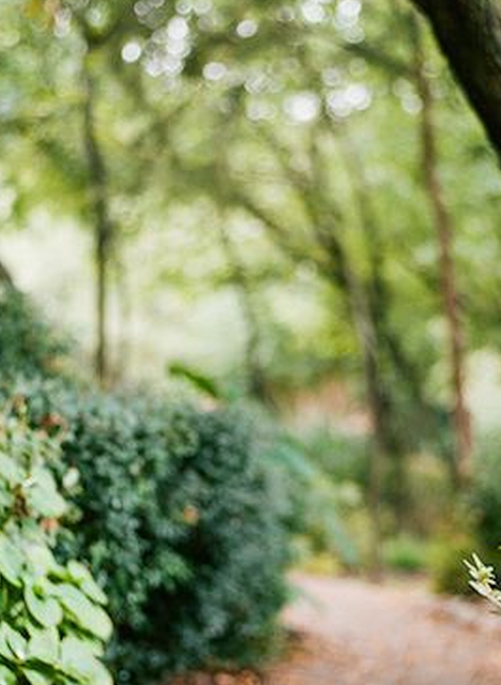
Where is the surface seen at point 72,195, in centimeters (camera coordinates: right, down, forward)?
(-206, -170, 1543)

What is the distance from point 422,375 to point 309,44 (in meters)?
6.57

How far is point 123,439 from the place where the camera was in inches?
247

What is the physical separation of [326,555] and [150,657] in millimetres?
9670

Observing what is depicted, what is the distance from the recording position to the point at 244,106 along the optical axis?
16345 mm

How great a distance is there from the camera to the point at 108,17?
11.3 m

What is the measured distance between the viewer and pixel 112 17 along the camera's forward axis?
36.5 feet

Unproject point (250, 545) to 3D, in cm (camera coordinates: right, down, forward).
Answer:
(0, 123, 784)

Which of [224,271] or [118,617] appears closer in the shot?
[118,617]

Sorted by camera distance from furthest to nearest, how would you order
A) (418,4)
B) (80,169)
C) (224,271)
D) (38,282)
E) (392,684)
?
(38,282) → (224,271) → (80,169) → (392,684) → (418,4)

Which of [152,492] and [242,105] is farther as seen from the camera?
[242,105]

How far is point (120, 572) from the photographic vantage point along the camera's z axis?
611 centimetres

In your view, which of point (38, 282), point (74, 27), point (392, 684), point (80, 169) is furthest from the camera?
point (38, 282)

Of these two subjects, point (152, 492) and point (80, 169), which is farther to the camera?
point (80, 169)

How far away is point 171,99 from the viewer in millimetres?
15248

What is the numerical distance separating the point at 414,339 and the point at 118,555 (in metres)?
14.1

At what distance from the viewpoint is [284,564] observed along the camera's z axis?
879 centimetres

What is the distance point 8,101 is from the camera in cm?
1214

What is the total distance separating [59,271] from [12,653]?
72.4 feet

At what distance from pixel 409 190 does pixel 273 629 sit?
9.86 metres

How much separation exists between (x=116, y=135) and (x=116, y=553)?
11.2m

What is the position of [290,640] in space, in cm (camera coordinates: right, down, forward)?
(29, 220, 955)

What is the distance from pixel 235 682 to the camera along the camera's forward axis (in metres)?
7.91
